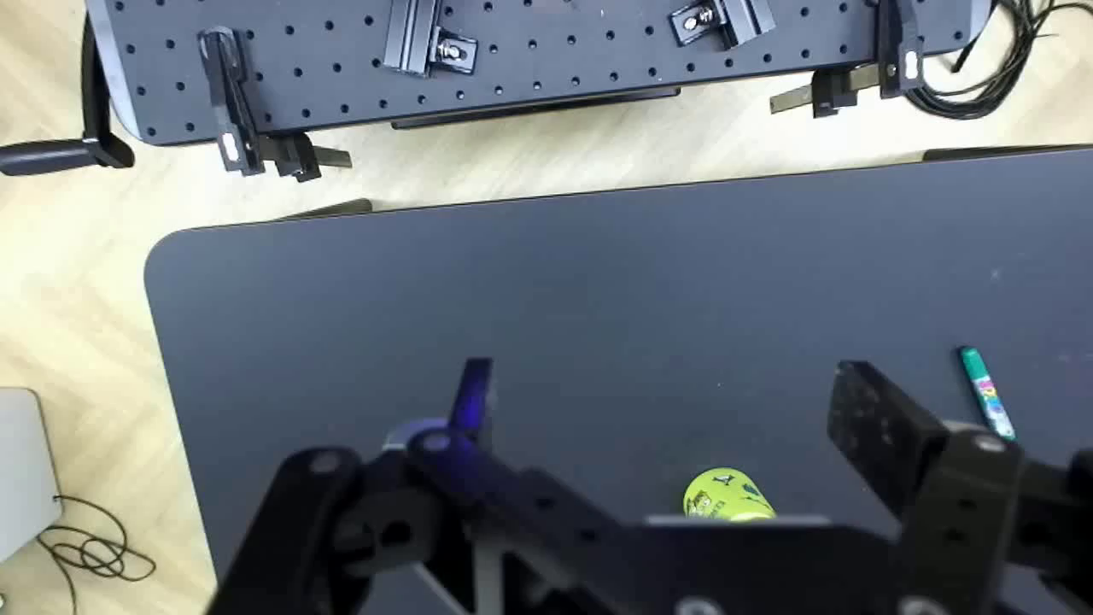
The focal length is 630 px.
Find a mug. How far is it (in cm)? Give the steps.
Position in the image: (725, 495)
Edges: (686, 489), (765, 498)
Apparent size = √((765 - 686)² + (498 - 489)²) = 80 px
Actual size ≈ 8.4 cm
Depth = focal length × actual size / apparent size = 630 × 8.4 / 80 = 66.2 cm
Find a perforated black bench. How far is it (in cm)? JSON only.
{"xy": [547, 60], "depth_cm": 51.5}
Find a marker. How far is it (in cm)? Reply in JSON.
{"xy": [986, 392], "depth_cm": 66.6}
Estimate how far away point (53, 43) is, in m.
1.287
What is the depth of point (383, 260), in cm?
63.3
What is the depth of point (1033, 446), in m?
0.704
